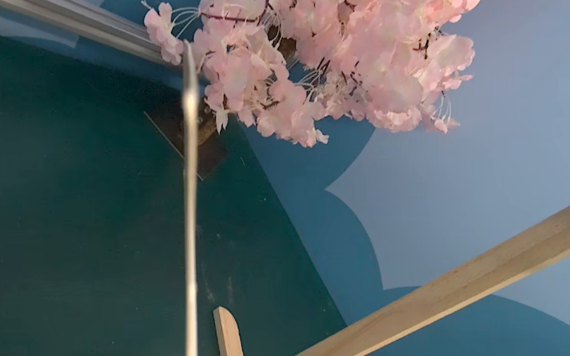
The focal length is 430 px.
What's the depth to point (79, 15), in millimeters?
Maybe 513 millimeters.

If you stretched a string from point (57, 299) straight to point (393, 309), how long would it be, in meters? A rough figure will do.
They're about 0.31 meters apart.

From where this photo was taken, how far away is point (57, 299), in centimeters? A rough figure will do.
Estimated at 37 centimeters.

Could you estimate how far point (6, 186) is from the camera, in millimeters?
Maybe 388 millimeters.

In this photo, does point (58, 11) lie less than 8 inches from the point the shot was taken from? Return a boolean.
False

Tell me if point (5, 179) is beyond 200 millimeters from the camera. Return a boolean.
True

